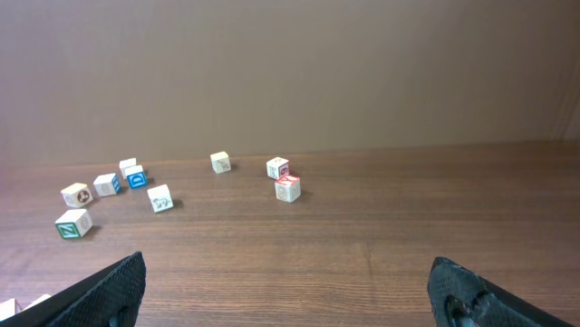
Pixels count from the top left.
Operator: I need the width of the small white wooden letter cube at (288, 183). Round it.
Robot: 4cm
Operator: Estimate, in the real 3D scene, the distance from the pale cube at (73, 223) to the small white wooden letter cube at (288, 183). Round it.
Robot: 31cm
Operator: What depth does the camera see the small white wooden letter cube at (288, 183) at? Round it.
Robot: 46cm
